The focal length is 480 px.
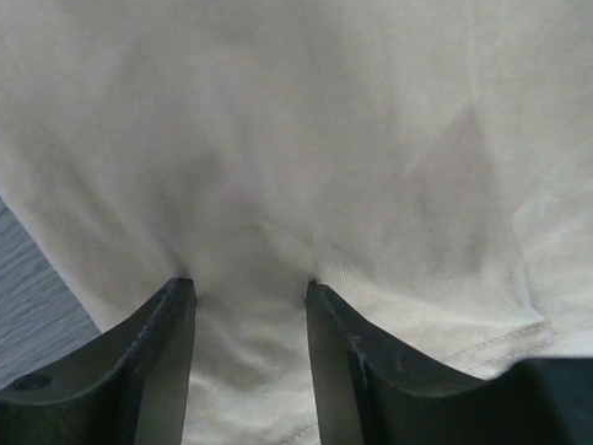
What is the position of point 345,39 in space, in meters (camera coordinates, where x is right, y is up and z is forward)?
(0.012, 0.047, 0.126)

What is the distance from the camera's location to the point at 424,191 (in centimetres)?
14.5

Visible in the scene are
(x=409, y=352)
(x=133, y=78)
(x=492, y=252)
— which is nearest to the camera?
(x=409, y=352)

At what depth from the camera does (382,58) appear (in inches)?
5.09

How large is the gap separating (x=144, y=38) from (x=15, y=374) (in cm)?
11.9

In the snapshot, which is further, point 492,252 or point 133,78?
point 492,252

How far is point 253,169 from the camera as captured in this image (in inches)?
5.26

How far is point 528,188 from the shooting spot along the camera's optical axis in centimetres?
15.1

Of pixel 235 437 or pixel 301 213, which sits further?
pixel 235 437

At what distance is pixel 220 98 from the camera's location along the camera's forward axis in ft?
0.413

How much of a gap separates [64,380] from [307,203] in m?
0.085

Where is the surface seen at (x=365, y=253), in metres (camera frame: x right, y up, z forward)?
(0.021, -0.010, 0.148)

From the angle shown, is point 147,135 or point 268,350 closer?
point 147,135

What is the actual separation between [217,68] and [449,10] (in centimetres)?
6.2

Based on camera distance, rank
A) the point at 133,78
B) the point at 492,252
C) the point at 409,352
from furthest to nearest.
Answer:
the point at 492,252
the point at 133,78
the point at 409,352

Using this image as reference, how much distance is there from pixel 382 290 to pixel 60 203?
0.327 feet

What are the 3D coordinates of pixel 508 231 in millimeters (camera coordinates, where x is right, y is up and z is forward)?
(65, -3, 154)

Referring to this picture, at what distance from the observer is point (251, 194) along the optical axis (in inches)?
5.35

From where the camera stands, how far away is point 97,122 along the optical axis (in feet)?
0.406

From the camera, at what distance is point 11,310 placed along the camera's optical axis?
0.146m

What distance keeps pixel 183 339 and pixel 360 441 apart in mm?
62

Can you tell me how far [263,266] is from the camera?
5.71 inches

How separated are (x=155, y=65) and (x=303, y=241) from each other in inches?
2.51
